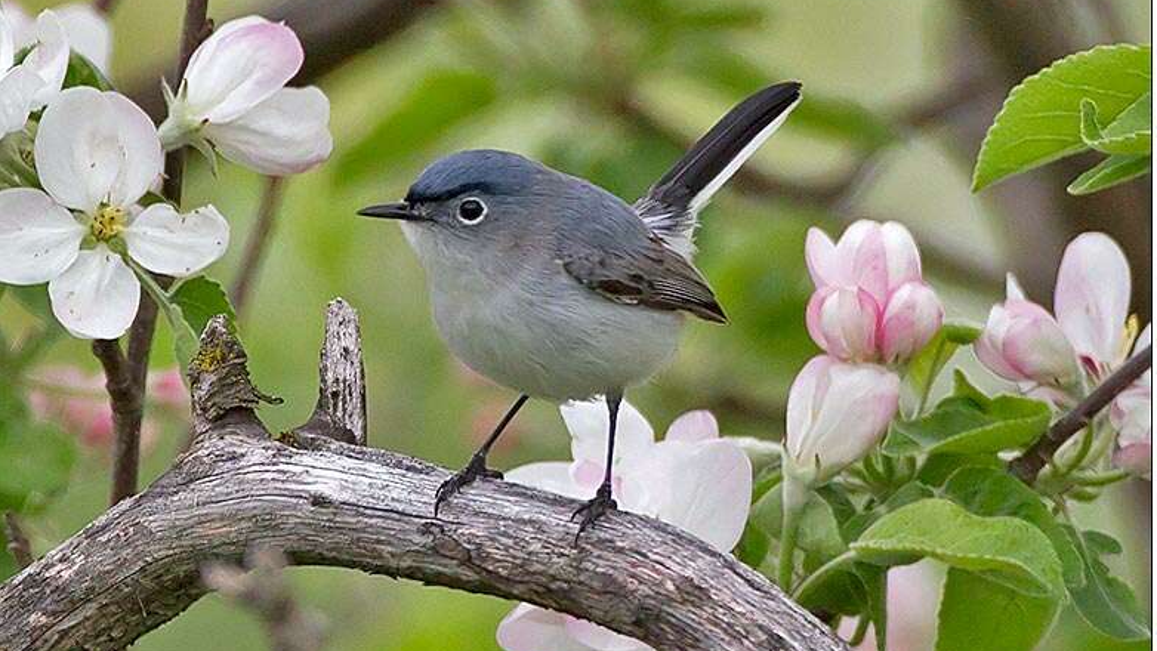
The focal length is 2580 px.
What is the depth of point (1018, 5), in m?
0.641
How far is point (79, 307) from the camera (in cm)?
37.7
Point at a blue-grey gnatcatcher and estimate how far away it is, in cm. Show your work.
Location: (571, 270)
Edges: (451, 345), (798, 101)
Apparent span = √((798 - 451)² + (345 - 101)²) = 424 px
Physical span ≈ 7.9 cm
Distance = focal length · physical span / apparent span = 2580 · 7.9 / 424 = 48.1 cm
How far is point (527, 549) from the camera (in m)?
0.364
